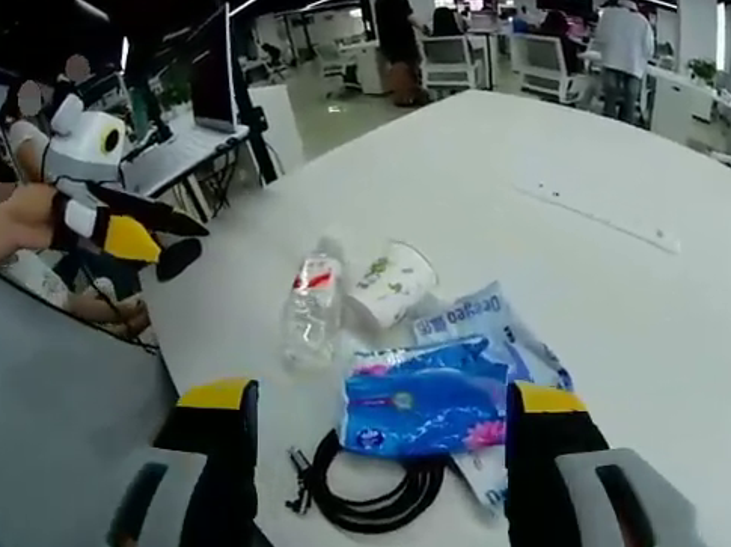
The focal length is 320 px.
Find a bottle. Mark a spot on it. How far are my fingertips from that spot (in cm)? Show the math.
Where the fingertips would meet: pixel (404, 374), depth ≈ 12.8 cm
Bottle: pixel (312, 312), depth ≈ 30.4 cm
Ahead = object depth - fingertip depth = 30.4 - 12.8 = 17.6 cm
Right of the fingertips ≈ -7.6 cm
Down from the fingertips ≈ 1.1 cm
Straight-line distance = √(ahead² + right² + down²) = √(17.6² + (-7.6)² + 1.1²) = 19.2 cm
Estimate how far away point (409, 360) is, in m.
0.278
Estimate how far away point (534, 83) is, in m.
2.233
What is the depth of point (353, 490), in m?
0.202
